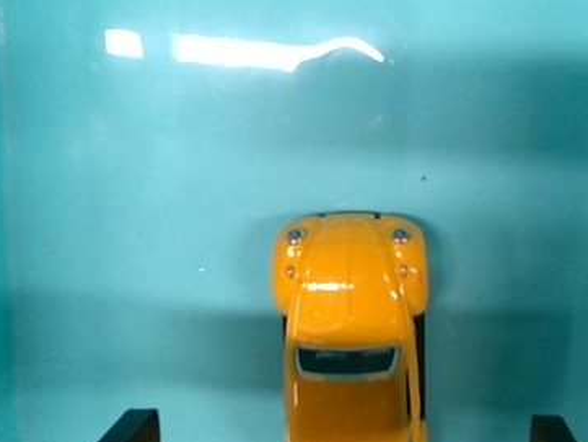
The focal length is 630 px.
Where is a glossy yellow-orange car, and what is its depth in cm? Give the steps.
Pixel: (351, 271)
Opposite edges: (284, 371), (424, 371)
Size in the image = 424 - 284 = 140 px
Real size: about 4.0 cm
Depth = focal length * real size / size in the image = 630 * 4.0 / 140 = 18.0 cm
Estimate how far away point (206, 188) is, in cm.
20.5
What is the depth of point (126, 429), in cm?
13.8
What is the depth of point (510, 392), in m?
0.218
